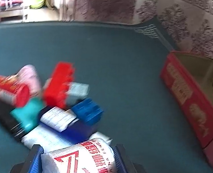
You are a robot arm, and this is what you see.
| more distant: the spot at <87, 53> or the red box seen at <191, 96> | The spot at <87, 53> |
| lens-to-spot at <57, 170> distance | 8.5 cm |
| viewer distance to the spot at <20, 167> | 8.0 cm |
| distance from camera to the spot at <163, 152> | 23.1 cm |
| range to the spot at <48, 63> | 34.0 cm |
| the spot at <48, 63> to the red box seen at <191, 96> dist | 27.8 cm |
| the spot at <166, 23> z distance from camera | 57.4 cm |
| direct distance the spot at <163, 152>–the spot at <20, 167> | 20.4 cm |
